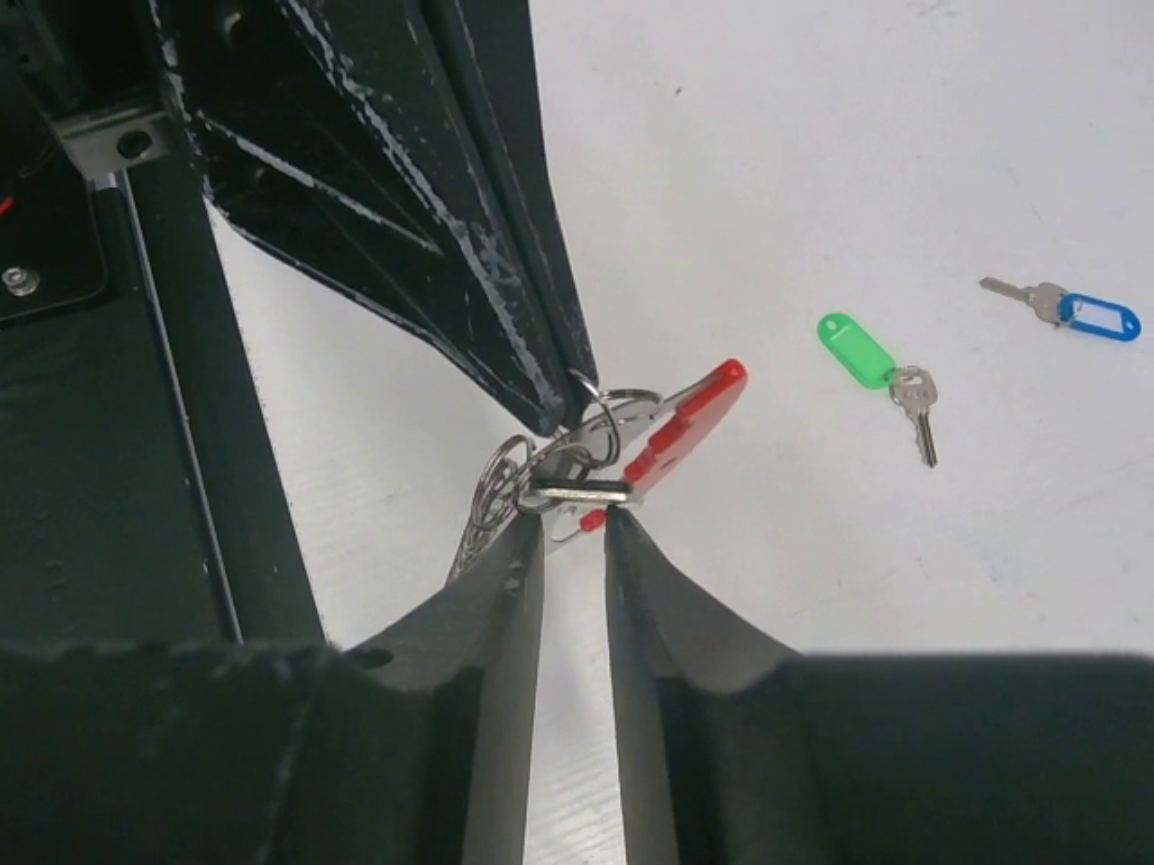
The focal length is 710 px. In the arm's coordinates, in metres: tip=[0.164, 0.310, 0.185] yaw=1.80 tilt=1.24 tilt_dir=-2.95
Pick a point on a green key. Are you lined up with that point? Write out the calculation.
Green key: pixel (848, 341)
Going straight down, the gripper lands at: (572, 524)
Gap right in the image ≈ 0.159 m
Gap up in the image ≈ 0.140 m
Image right, in the arm's axes = (cos(yaw), sin(yaw)) = (cos(1.80), sin(1.80)) = (-0.227, 0.974)
Image up, in the arm's axes = (-sin(yaw), cos(yaw)) = (-0.974, -0.227)
Move = gap right × image right + gap up × image up = 0.159 × (-0.227, 0.974) + 0.140 × (-0.974, -0.227) = (-0.172, 0.123) m
Target = tip + move = (0.164, 0.310) + (-0.172, 0.123) = (-0.008, 0.433) m
Length of the move = √((-0.172)² + 0.123²) = 0.211 m
Lined up (within 0.02 m)? 0.211 ≥ 0.02, so no
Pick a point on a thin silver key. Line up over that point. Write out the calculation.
Thin silver key: pixel (911, 391)
Going straight down, the gripper lands at: (572, 524)
Gap right in the image ≈ 0.191 m
Gap up in the image ≈ 0.114 m
Image right, in the arm's axes = (cos(yaw), sin(yaw)) = (cos(1.80), sin(1.80)) = (-0.227, 0.974)
Image up, in the arm's axes = (-sin(yaw), cos(yaw)) = (-0.974, -0.227)
Move = gap right × image right + gap up × image up = 0.191 × (-0.227, 0.974) + 0.114 × (-0.974, -0.227) = (-0.154, 0.160) m
Target = tip + move = (0.164, 0.310) + (-0.154, 0.160) = (0.010, 0.470) m
Length of the move = √((-0.154)² + 0.160²) = 0.222 m
Already lined up (within 0.02 m)? 0.222 ≥ 0.02, so no
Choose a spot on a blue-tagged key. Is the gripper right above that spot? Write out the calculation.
Blue-tagged key: pixel (1084, 314)
Going straight down, the gripper lands at: (572, 524)
Gap right in the image ≈ 0.301 m
Gap up in the image ≈ 0.164 m
Image right, in the arm's axes = (cos(yaw), sin(yaw)) = (cos(1.80), sin(1.80)) = (-0.227, 0.974)
Image up, in the arm's axes = (-sin(yaw), cos(yaw)) = (-0.974, -0.227)
Move = gap right × image right + gap up × image up = 0.301 × (-0.227, 0.974) + 0.164 × (-0.974, -0.227) = (-0.228, 0.256) m
Target = tip + move = (0.164, 0.310) + (-0.228, 0.256) = (-0.064, 0.566) m
Length of the move = √((-0.228)² + 0.256²) = 0.343 m
Lined up (within 0.02 m)? 0.343 ≥ 0.02, so no
